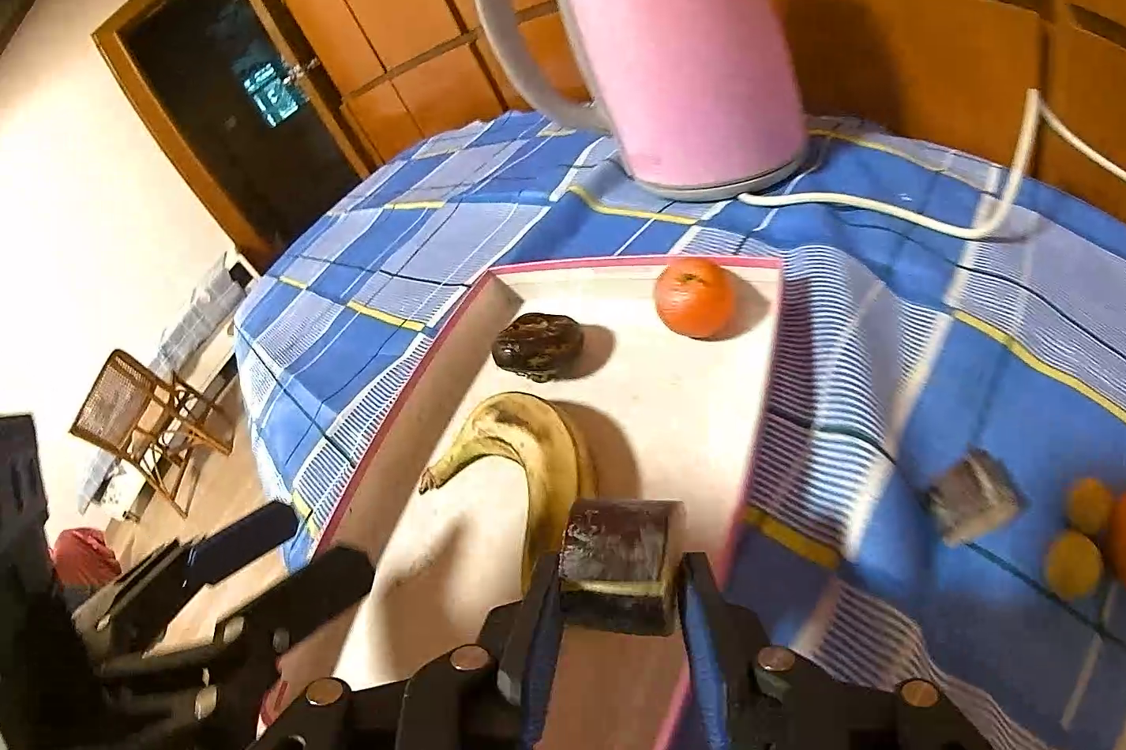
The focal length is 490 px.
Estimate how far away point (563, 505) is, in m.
0.179
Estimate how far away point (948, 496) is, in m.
0.140
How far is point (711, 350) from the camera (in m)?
0.234
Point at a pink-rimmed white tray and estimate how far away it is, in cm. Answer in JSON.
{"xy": [669, 410], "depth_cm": 22.1}
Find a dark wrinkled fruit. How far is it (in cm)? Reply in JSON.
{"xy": [537, 346], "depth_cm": 23.1}
